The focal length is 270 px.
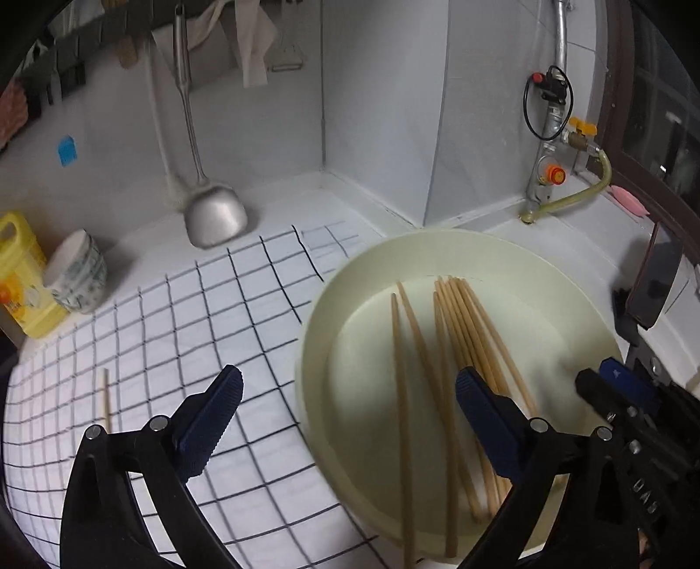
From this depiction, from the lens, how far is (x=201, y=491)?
0.15 m

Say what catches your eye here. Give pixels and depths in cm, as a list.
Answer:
- grid mat (175, 333): 25.9 cm

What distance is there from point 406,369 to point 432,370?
0.02 metres

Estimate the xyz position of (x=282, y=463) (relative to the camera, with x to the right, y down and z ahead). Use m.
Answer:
(-0.054, 0.136, 0.178)

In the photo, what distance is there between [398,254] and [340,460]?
0.19 meters

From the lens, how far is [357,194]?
413mm

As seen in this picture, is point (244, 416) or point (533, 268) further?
point (533, 268)

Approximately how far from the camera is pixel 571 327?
0.696 ft

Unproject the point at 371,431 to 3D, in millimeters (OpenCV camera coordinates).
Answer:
(16, 103, 181)

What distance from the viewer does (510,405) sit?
0.08 metres

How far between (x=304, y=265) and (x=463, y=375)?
0.26 meters

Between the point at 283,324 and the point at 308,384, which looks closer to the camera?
the point at 308,384

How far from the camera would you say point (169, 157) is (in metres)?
0.31

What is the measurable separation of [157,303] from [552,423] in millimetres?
454

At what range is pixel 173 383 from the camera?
0.714 feet

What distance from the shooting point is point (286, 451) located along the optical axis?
0.609 feet

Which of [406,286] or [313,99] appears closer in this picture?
[406,286]

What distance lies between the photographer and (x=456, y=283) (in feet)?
0.90
